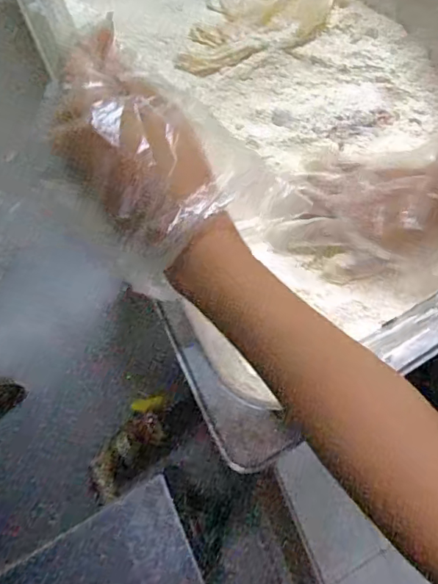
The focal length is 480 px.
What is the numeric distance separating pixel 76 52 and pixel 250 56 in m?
0.271

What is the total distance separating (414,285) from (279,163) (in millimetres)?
171

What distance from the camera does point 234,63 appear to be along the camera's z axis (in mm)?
461

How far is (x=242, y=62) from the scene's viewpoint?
46.2cm

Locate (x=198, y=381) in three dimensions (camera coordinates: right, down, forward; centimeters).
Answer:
(-0.7, 4.5, 29.3)

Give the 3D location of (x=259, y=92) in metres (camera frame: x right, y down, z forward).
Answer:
(0.043, -0.212, 0.472)

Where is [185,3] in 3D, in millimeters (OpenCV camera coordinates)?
(-39, -329, 499)

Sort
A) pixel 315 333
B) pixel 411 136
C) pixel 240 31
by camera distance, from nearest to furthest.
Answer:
pixel 315 333 < pixel 411 136 < pixel 240 31

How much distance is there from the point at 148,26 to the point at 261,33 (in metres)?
0.129

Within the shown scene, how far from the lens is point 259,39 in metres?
0.452

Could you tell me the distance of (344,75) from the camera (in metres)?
0.434

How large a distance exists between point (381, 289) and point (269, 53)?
0.877 feet

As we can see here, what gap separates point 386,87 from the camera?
414 mm

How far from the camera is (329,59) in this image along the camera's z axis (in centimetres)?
44.3

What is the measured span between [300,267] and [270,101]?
0.581 feet

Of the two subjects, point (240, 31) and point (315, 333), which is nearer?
point (315, 333)

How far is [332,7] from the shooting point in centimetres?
43.9

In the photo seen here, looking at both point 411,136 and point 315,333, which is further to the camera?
point 411,136

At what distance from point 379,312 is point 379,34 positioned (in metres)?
0.276

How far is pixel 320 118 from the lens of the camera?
1.429ft

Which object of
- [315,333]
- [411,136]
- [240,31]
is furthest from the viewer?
[240,31]

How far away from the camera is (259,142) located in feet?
1.495
